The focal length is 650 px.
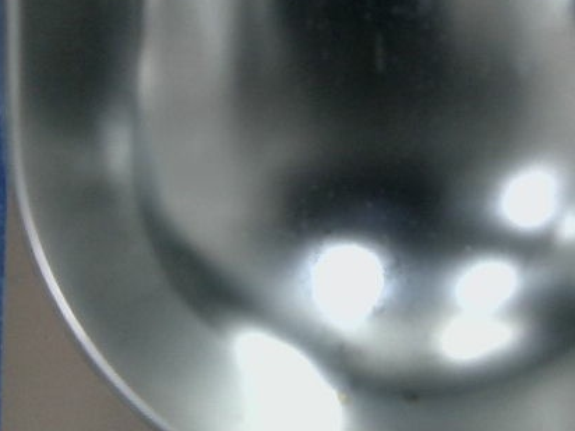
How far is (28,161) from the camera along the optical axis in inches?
5.79

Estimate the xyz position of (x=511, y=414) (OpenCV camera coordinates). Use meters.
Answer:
(0.051, 0.045, 0.145)

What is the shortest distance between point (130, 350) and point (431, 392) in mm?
71

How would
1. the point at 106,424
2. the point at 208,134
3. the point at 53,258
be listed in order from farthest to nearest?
the point at 106,424 > the point at 208,134 > the point at 53,258

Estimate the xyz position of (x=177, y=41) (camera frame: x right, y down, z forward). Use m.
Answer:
(-0.028, -0.045, 0.165)

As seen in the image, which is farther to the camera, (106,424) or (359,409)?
(106,424)

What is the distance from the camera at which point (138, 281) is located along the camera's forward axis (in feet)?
0.512

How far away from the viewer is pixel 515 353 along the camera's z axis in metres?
0.158

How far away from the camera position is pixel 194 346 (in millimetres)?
153

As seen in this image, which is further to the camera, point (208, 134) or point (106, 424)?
point (106, 424)

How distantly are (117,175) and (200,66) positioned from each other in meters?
0.035

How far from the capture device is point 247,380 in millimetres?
150

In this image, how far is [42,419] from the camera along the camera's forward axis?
263 mm

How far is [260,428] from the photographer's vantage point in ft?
0.456

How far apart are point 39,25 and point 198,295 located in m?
0.073

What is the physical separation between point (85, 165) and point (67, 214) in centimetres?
1.3

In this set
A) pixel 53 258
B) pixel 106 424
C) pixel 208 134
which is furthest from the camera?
pixel 106 424

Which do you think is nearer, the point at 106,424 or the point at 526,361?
the point at 526,361

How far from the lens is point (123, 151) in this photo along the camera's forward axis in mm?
162

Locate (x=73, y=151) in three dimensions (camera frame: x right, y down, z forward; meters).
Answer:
(-0.050, -0.015, 0.154)

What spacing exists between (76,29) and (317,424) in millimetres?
106

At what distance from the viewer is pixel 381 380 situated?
156 mm

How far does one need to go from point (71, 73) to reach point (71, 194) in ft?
0.094
